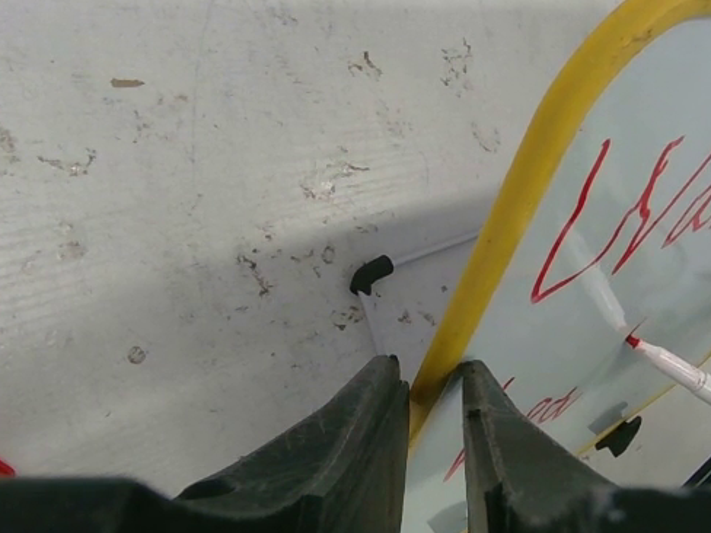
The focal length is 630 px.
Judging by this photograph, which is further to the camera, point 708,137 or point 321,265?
point 321,265

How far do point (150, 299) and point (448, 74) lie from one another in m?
0.215

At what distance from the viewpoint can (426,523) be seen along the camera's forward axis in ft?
0.768

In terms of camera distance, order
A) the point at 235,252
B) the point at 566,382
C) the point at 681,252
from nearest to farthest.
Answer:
1. the point at 681,252
2. the point at 566,382
3. the point at 235,252

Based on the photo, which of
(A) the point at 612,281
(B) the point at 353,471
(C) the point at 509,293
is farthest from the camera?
(A) the point at 612,281

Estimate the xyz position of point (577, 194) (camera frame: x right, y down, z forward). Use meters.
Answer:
(0.044, -0.015, 0.122)

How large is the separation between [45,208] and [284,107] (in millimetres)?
114

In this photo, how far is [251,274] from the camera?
0.960 feet

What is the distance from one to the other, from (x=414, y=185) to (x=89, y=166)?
0.530 feet

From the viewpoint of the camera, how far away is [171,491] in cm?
26.3

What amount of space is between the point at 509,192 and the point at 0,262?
19.9cm

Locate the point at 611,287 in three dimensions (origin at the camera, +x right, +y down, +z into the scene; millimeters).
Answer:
(74, 6, 174)

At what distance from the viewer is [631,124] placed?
0.374ft

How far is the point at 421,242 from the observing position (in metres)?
0.350

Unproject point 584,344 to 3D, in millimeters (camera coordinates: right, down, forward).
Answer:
(75, 25, 196)

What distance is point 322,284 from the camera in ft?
1.025

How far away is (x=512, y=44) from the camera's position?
412mm

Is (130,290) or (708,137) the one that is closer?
(708,137)

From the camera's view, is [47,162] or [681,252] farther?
[47,162]

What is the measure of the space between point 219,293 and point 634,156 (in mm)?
199

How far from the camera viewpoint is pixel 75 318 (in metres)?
0.252

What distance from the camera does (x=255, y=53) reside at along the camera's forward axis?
0.306 metres

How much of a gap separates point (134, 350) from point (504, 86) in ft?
0.902
